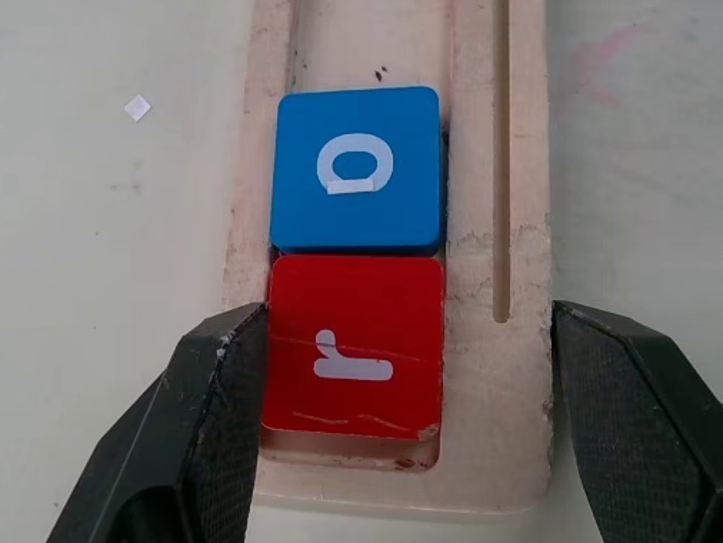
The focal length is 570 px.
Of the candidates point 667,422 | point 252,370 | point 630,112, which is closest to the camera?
point 667,422

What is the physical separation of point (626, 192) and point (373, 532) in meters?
0.083

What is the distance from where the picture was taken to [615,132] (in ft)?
0.387

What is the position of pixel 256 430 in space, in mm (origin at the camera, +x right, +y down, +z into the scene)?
(-17, 26, 92)

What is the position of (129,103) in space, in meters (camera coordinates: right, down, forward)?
(-0.058, -0.042, 0.141)

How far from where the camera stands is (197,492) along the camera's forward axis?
6.3cm

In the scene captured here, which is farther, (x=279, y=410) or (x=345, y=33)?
(x=345, y=33)

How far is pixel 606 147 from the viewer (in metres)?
0.117

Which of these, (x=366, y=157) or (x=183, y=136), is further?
(x=183, y=136)

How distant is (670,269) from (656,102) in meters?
0.037

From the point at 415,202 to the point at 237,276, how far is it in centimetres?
3.8

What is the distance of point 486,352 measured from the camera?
0.100 m

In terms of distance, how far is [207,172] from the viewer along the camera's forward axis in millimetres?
132

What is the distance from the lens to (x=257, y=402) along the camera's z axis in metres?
0.094

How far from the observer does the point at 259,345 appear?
97mm

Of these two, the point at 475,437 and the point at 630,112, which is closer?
the point at 475,437

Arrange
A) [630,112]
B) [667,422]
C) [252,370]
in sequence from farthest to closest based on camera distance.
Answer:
1. [630,112]
2. [252,370]
3. [667,422]

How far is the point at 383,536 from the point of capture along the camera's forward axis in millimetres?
103

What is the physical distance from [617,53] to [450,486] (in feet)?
0.318

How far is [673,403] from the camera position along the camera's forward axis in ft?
0.221

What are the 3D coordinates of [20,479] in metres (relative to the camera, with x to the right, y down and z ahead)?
(-0.074, 0.045, 0.121)

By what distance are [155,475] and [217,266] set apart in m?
0.069
